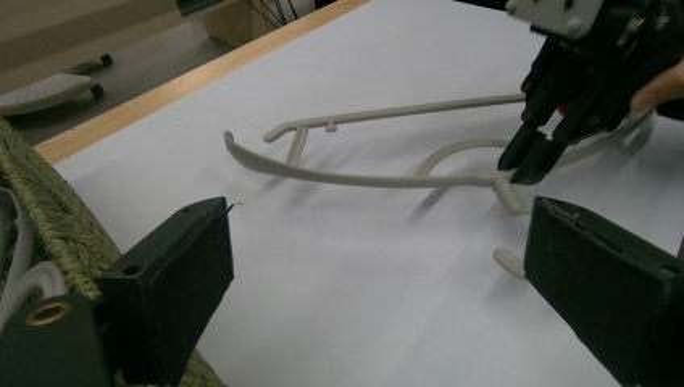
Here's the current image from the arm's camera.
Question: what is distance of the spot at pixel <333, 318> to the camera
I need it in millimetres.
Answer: 235 mm

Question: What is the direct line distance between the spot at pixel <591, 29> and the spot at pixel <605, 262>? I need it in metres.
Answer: 0.185 m

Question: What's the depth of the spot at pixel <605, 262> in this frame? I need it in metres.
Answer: 0.069 m

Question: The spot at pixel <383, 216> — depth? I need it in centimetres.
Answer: 28.9 cm

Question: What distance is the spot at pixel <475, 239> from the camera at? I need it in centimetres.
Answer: 26.8 cm

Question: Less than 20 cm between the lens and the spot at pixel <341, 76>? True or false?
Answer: false

